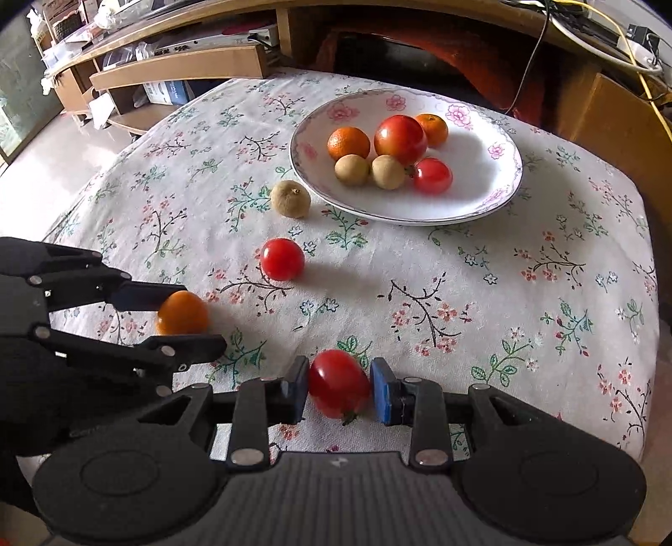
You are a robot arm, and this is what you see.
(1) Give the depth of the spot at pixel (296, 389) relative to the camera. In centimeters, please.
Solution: 10.0cm
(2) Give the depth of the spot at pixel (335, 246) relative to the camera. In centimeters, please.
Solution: 21.4cm
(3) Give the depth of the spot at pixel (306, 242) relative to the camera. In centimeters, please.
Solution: 21.9cm
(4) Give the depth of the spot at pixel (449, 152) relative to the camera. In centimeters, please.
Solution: 24.8cm
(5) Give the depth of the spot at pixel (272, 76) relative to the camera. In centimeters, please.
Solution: 38.6cm
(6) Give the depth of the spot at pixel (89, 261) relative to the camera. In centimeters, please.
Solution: 14.2cm
